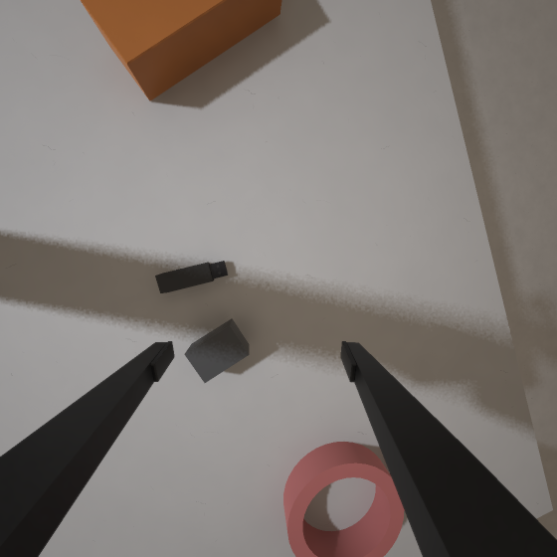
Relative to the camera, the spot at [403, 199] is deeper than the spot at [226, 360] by 1.3 inches.
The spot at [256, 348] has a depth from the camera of 8.1 inches.
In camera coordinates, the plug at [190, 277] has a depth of 7.3 inches.
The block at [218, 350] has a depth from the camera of 7.0 inches.
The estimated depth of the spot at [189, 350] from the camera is 7.0 inches.
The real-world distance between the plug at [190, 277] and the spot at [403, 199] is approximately 7.5 inches.
